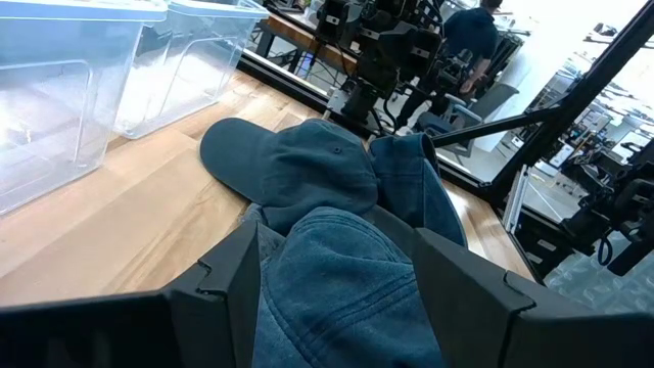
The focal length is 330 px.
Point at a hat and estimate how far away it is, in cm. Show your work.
Position in the image: (298, 169)
Opposite edges: (212, 175), (375, 177)
Apparent span = sqrt((375 - 212)^2 + (177 - 175)^2) = 163 px
Physical span: about 17.6 cm
Depth = focal length * physical span / apparent span = 330 * 17.6 / 163 = 35.6 cm
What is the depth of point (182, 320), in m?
0.044
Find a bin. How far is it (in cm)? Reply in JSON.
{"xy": [191, 45], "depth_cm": 35.0}
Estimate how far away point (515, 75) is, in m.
4.028
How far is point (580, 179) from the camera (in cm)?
91.4
